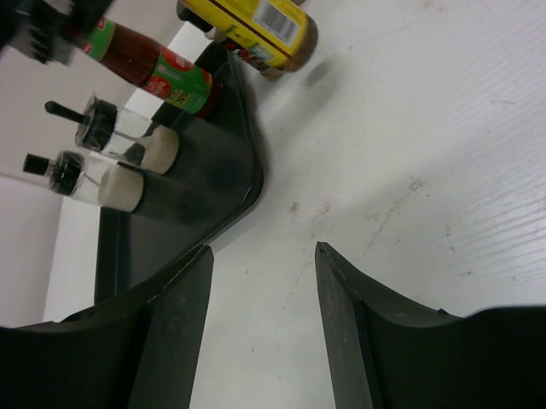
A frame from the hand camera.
approach-axis distance from the jaw tips to the black tray near 137,244: 17.7 centimeters
lateral gap from the fingertips to the black tray near 137,244: 18.2 centimeters to the left
